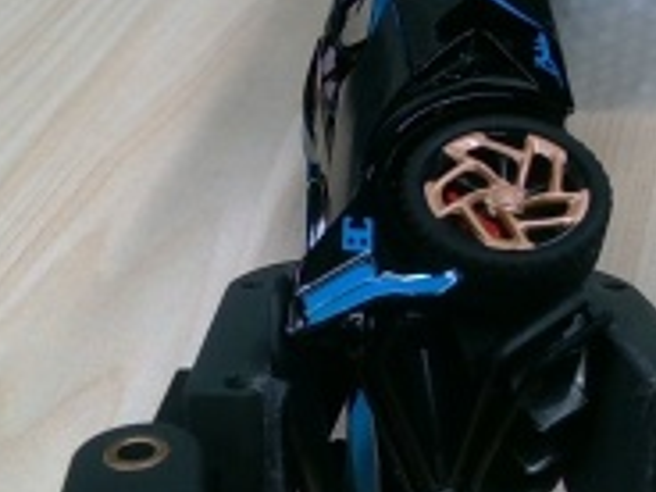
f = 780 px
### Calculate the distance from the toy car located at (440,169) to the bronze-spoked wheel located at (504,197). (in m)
0.008 meters.

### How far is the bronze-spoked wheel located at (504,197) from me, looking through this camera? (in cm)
7.9 centimeters.

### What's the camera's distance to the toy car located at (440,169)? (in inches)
3.2 inches.

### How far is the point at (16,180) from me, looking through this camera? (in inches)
7.3 inches.

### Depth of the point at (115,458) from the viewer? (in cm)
6.9 centimeters.

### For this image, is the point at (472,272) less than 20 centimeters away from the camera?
Yep.

